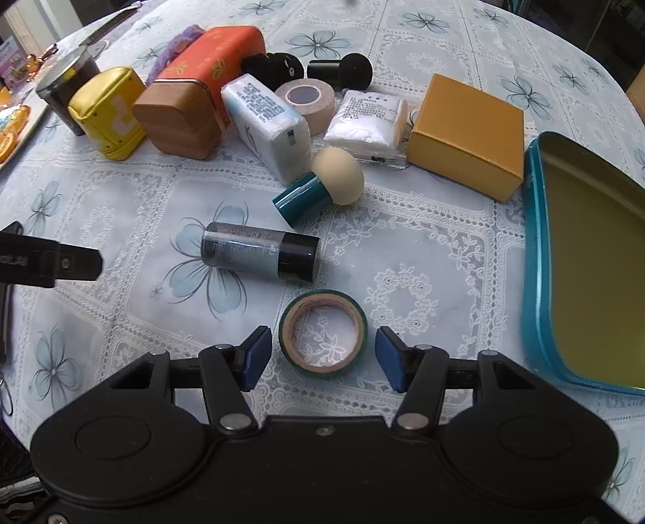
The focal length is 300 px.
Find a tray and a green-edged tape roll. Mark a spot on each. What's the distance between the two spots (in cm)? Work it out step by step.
Tray: pixel (563, 326), depth ≈ 16.8 cm
Green-edged tape roll: pixel (321, 297), depth ≈ 17.0 cm
Offset in the image plane ≈ 18.0 cm
Depth offset = 17.0 - 16.8 = 0.2 cm
Straight-line distance = √(offset in the image plane² + depth offset²) = √(18.0² + 0.2²) = 18.0 cm
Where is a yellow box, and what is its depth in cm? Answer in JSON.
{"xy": [467, 135], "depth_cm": 18.4}
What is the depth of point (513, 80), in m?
0.266
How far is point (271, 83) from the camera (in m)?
0.218
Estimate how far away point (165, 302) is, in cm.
18.7
